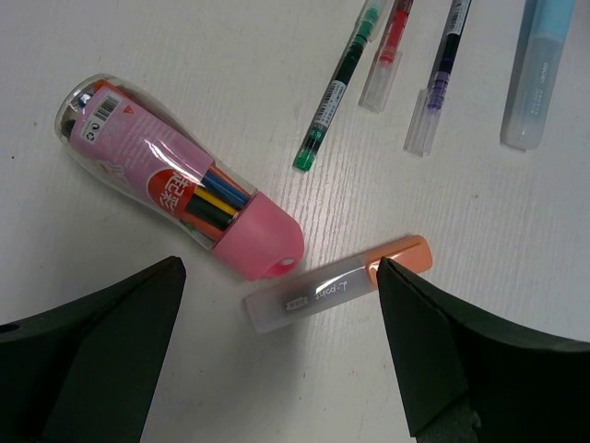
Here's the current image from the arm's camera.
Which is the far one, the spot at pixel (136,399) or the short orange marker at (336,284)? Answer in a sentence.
Given the spot at pixel (136,399) and the short orange marker at (336,284), the farther one from the lens is the short orange marker at (336,284).
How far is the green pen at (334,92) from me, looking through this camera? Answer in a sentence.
The camera sees the green pen at (334,92) at a depth of 0.220 m.
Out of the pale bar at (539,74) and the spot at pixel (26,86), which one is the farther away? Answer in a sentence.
Of the pale bar at (539,74) and the spot at pixel (26,86), the one farther from the camera is the pale bar at (539,74).
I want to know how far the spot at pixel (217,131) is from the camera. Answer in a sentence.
The camera sees the spot at pixel (217,131) at a depth of 0.215 m.
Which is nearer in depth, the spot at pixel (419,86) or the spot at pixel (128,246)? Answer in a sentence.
Between the spot at pixel (419,86) and the spot at pixel (128,246), the lens is nearest to the spot at pixel (128,246).
